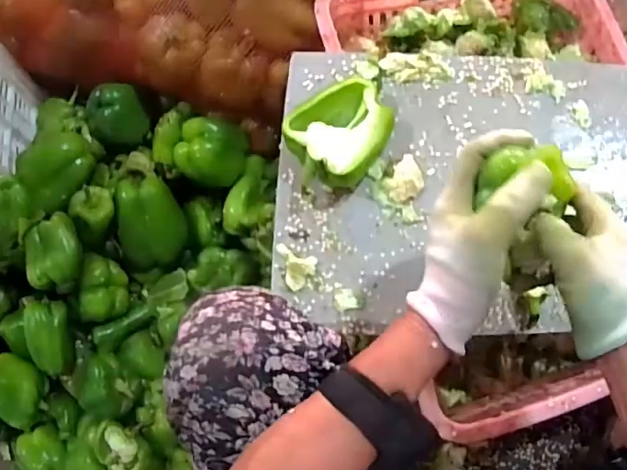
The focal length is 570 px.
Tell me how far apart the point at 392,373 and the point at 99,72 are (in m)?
0.646

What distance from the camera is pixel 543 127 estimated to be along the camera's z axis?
54.2 centimetres

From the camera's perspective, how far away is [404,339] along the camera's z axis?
342mm

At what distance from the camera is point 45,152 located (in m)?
0.697

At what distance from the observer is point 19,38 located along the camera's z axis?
0.742m

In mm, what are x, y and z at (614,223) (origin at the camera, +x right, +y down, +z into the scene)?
(199, -5, 338)

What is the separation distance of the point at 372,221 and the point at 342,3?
0.280 metres

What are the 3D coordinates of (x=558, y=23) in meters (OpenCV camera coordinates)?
(0.315, -0.282, 0.656)

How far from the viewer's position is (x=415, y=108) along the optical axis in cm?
55.9

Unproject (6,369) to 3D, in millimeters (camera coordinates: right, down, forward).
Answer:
(-414, 178, 651)

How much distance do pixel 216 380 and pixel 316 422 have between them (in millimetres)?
71

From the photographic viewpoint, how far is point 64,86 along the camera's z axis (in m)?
0.811

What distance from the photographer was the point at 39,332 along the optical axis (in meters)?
0.648

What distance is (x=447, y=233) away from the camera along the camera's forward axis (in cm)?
34.8

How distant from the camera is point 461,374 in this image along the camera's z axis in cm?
64.5

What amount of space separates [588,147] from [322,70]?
0.956 feet
